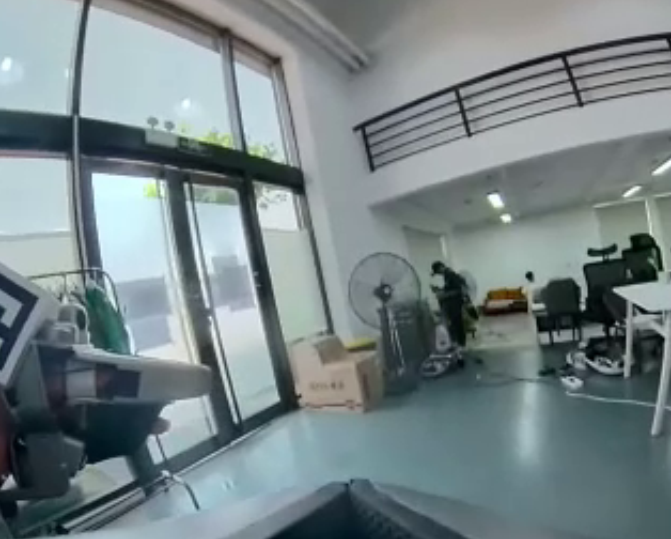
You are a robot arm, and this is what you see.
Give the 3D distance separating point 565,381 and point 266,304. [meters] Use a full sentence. Measured point to point, point 565,381 and point 266,304 are 2.822 meters apart.
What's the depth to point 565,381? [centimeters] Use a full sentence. In this image, the depth of point 565,381 is roughly 219.9 centimeters.
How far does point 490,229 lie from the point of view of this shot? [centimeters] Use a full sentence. The camera sees point 490,229 at a depth of 842.4 centimeters.
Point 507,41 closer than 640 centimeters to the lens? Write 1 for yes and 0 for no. 1
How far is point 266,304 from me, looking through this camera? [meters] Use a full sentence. The z-distance from the camera to point 266,304 is 3.151 meters.
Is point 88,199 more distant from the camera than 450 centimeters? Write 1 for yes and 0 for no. 0
